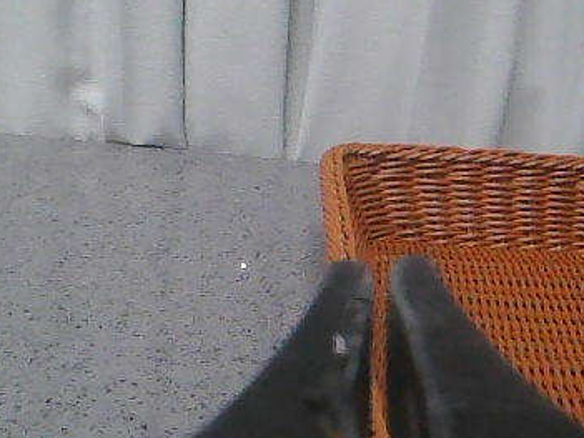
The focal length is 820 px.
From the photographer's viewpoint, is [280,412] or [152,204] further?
[152,204]

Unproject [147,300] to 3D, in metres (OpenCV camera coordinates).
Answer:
(-0.078, 0.043, 0.468)

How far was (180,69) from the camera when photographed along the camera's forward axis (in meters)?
0.656

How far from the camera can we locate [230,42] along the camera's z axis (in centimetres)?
64.0

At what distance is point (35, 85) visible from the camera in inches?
26.60

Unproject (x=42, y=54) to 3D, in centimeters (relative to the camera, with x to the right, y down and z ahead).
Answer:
(-19.6, -13.1, 66.4)

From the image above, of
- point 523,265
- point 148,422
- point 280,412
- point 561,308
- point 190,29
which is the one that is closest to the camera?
point 280,412

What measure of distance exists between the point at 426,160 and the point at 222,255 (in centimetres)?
14.3

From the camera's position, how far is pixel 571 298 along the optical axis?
475 millimetres

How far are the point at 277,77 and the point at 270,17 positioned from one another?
0.050 m

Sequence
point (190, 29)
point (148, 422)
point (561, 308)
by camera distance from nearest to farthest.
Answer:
point (148, 422)
point (561, 308)
point (190, 29)

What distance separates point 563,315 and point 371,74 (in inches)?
10.75

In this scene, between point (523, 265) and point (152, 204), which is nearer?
point (523, 265)

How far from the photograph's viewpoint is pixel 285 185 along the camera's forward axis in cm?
63.6

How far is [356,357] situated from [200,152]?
0.614 m

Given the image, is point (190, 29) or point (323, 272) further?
point (190, 29)

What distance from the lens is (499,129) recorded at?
674 mm

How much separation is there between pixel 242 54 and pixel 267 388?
0.585 m

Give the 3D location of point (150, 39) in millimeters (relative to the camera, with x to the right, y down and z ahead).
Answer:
(-110, -140, 641)

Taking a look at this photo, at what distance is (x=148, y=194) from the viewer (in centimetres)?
60.2

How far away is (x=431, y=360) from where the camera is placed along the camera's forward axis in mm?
83

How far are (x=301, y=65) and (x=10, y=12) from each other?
22.7 centimetres

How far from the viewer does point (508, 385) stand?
0.078 m
